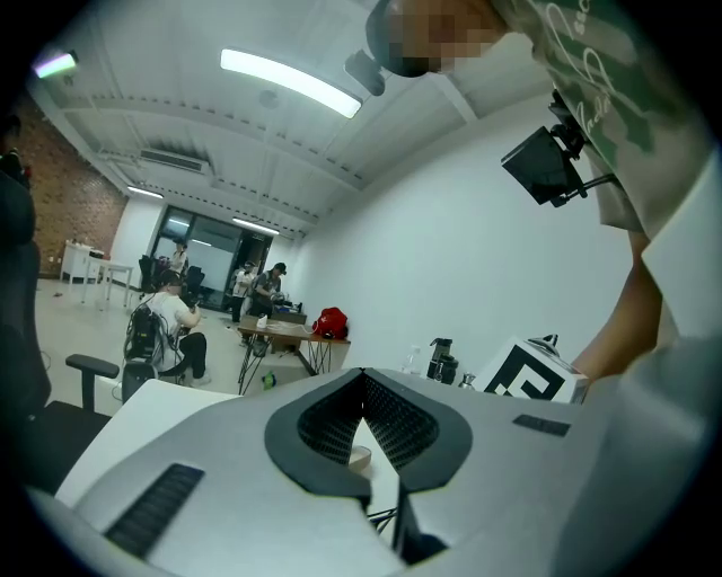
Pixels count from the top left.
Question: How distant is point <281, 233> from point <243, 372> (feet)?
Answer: 13ft

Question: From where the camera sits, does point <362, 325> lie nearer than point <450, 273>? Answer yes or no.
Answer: no

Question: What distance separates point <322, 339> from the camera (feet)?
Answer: 5ft

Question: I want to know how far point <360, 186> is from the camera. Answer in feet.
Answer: 8ft

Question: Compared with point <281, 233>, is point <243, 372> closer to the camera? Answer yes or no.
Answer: yes

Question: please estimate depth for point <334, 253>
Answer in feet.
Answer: 8ft

